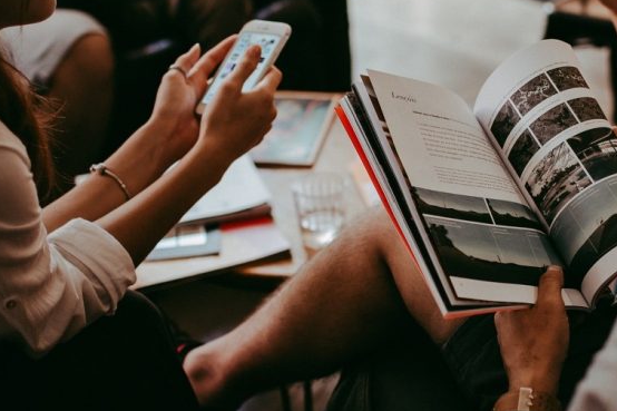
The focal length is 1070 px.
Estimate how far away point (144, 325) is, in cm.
94.7
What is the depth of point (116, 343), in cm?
92.7
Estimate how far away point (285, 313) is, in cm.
107.1
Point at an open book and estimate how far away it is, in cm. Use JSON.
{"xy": [507, 183], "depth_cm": 94.4}
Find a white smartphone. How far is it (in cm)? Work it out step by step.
Pixel: (243, 43)
Edge pixels: (196, 107), (283, 22)
Span in pixels = √((283 − 196)² + (107 − 22)²) = 122 px
Real span ≈ 13.0 cm
Depth = focal length × real span ÷ span in pixels = 1070 × 13.0 ÷ 122 = 114.0 cm
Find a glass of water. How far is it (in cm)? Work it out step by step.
Pixel: (321, 208)
Edge pixels: (314, 251), (324, 173)
Span in pixels = √((324 − 314)² + (251 − 173)²) = 79 px
Real span ≈ 9.0 cm
Depth = focal length × real span ÷ span in pixels = 1070 × 9.0 ÷ 79 = 121.9 cm
